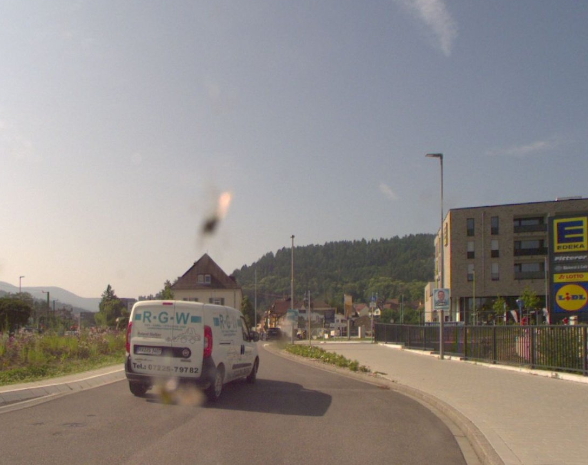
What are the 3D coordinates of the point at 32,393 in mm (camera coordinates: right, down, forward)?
(-4859, 2903, 8706)

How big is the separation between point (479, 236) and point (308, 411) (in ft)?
245

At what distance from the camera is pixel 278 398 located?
9915mm

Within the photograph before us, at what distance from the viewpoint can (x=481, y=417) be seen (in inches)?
323

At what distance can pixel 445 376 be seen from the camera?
14.3m

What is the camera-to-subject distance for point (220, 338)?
9.62m

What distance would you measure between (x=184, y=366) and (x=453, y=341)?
15743 millimetres

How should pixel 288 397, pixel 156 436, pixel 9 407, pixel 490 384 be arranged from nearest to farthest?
pixel 156 436 → pixel 9 407 → pixel 288 397 → pixel 490 384

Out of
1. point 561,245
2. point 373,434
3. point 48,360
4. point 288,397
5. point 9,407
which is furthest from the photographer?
point 561,245

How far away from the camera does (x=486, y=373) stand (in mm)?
15213

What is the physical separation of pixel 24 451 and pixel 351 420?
4.88m

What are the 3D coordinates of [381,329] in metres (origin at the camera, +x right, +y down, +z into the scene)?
(5.19, 6.12, 34.30)

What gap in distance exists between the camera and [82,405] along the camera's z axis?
324 inches

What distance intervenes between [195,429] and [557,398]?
6856 millimetres

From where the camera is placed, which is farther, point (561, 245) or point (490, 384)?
point (561, 245)

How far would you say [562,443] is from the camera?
21.4ft

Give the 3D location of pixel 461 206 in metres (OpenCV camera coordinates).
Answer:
(21.80, -2.77, 80.61)

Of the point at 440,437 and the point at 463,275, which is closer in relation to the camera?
the point at 440,437

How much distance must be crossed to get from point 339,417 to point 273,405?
1.32 m

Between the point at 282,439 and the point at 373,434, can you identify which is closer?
the point at 282,439

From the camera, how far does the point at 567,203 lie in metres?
78.6

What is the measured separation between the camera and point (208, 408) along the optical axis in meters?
8.55

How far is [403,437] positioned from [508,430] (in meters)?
1.33
